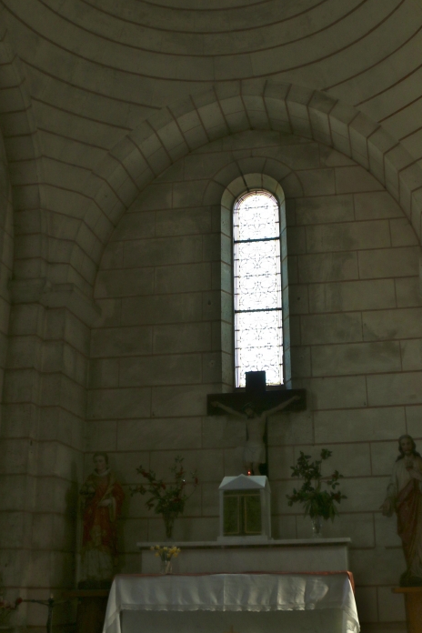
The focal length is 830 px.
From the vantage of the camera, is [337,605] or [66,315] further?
[66,315]

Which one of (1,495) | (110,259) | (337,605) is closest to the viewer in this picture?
(337,605)

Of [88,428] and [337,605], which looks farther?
[88,428]

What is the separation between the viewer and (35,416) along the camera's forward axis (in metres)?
9.52

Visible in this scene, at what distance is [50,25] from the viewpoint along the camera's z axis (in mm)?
9542

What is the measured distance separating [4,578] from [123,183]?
190 inches

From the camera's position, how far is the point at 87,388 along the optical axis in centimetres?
1049

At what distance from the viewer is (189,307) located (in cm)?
1050

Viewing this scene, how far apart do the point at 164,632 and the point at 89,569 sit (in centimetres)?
167

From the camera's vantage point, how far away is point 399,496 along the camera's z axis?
28.3 feet

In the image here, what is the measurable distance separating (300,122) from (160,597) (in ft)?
19.3

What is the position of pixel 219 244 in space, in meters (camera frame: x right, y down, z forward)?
(0.11, -0.93, 10.65)

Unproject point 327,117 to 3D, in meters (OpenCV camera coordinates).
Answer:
(1.41, -2.40, 9.84)

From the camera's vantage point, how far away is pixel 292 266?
1036 centimetres

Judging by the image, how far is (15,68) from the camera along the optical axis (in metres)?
9.46

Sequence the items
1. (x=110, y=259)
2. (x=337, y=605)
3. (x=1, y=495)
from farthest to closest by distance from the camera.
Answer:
(x=110, y=259)
(x=1, y=495)
(x=337, y=605)

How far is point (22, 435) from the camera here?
9386 millimetres

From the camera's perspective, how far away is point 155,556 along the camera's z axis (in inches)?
345

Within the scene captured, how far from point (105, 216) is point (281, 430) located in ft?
11.5

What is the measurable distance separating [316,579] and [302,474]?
5.86ft

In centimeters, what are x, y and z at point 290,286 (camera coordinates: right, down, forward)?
(99, -37, 1026)

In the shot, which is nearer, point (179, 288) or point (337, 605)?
point (337, 605)

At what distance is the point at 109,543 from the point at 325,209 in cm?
475
